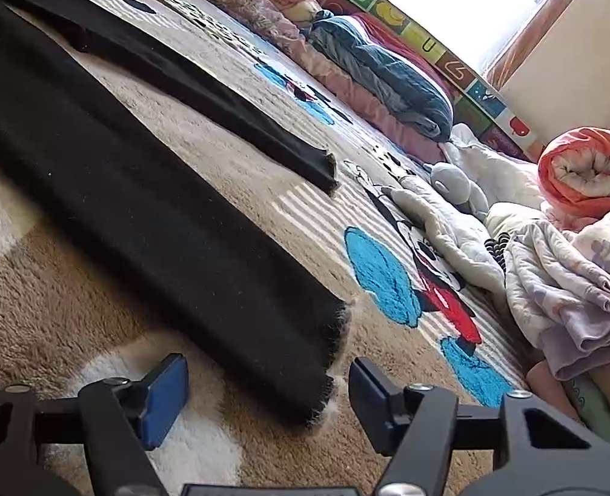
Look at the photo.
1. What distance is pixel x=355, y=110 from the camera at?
About 1301 mm.
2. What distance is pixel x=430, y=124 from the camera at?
About 1325 mm.
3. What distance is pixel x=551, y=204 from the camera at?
About 892 mm.
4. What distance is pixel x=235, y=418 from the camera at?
About 147 mm.
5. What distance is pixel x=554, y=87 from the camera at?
About 1606 mm.
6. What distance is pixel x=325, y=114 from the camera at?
About 815 mm.
